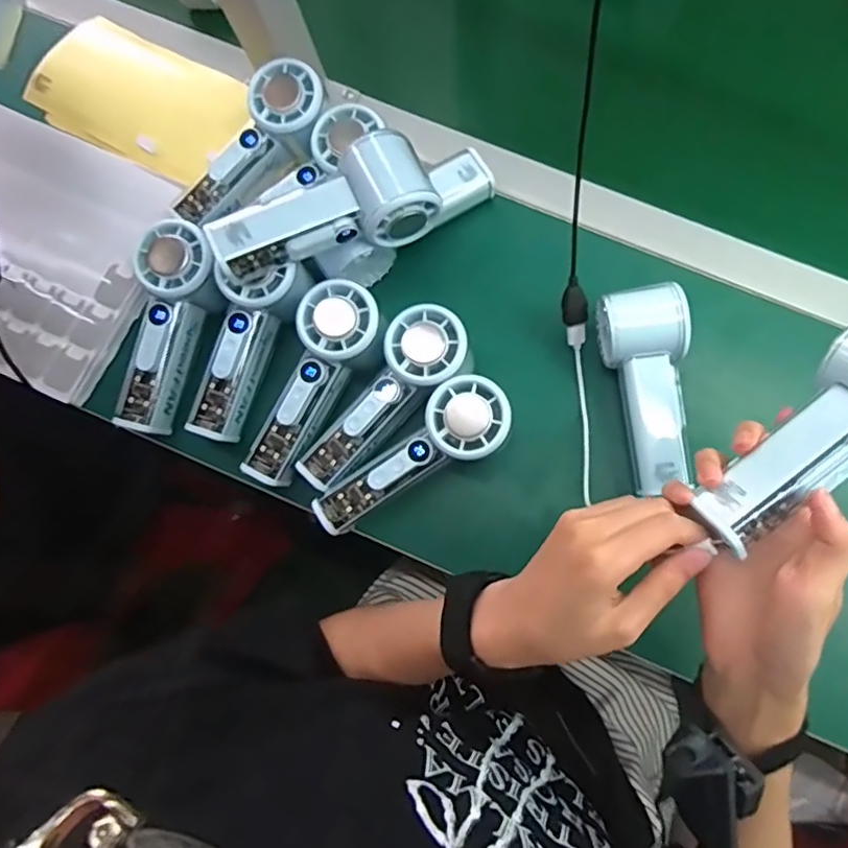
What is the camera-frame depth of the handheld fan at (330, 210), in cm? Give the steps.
Opposite edges: (223, 271), (419, 159)
Actual size across the view ~ 15.3 cm
Size in the image = sqrt((419 - 223)**2 + (271 - 159)**2) = 226 px
Focal length ~ 590 px
Distance = focal length * actual size / size in the image = 590 * 15.3 / 226 = 39.9 cm
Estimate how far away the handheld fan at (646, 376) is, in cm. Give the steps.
Opposite edges: (618, 292), (658, 496)
Actual size across the view ~ 15.1 cm
Size in the image = sqrt((658 - 618)**2 + (496 - 292)**2) = 208 px
Distance = focal length * actual size / size in the image = 590 * 15.1 / 208 = 42.8 cm
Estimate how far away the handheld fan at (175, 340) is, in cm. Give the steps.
Opposite edges: (186, 220), (158, 435)
Actual size across the view ~ 15.7 cm
Size in the image = sqrt((186 - 158)**2 + (435 - 220)**2) = 217 px
Distance = focal length * actual size / size in the image = 590 * 15.7 / 217 = 42.7 cm
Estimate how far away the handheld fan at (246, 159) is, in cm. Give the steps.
Opposite edges: (301, 61), (201, 225)
Actual size across the view ~ 14.6 cm
Size in the image = sqrt((301 - 201)**2 + (225 - 61)**2) = 192 px
Distance = focal length * actual size / size in the image = 590 * 14.6 / 192 = 44.9 cm
